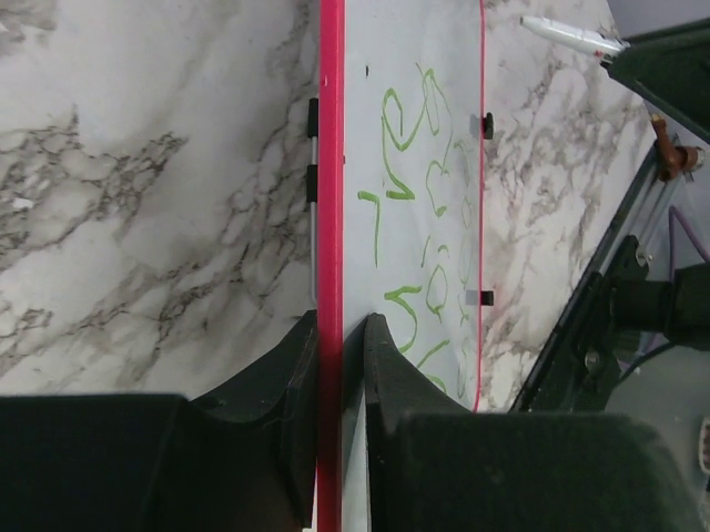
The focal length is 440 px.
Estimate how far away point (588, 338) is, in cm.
51.3
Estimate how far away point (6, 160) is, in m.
0.212
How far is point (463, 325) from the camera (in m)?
0.290
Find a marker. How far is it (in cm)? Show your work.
Pixel: (590, 43)
Endpoints: (521, 20), (618, 52)
Apparent span = √((618 − 521)² + (52 − 20)²) = 102 px
Physical span ≈ 4.8 cm
Depth = focal length × physical span / apparent span = 440 × 4.8 / 102 = 20.7 cm
